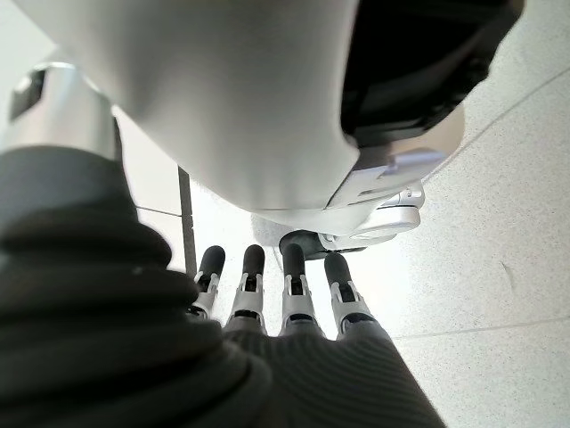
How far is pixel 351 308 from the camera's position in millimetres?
99

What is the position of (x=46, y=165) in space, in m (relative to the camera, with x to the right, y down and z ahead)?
(-0.044, -0.007, 0.058)

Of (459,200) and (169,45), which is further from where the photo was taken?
(459,200)

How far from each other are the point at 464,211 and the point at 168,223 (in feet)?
1.862

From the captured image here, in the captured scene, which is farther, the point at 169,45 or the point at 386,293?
the point at 386,293

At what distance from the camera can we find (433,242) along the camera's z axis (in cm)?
55.3

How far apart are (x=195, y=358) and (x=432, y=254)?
60.0cm

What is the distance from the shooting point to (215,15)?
0.155 ft

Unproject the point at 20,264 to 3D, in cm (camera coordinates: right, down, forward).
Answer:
(-4.1, 1.1, 4.9)

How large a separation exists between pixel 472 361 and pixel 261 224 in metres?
0.442

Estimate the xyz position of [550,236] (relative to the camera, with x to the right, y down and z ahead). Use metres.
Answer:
(0.533, 0.073, 0.536)

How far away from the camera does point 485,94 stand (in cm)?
60.8

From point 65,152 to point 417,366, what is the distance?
615 mm

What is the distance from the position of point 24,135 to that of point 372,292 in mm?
574

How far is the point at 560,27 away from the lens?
0.626m

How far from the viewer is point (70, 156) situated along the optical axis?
0.200 feet

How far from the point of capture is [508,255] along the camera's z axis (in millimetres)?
535

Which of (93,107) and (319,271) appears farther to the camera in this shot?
(319,271)

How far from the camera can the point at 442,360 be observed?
501 mm

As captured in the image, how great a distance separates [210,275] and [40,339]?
82mm

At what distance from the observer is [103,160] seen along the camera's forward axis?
0.214ft
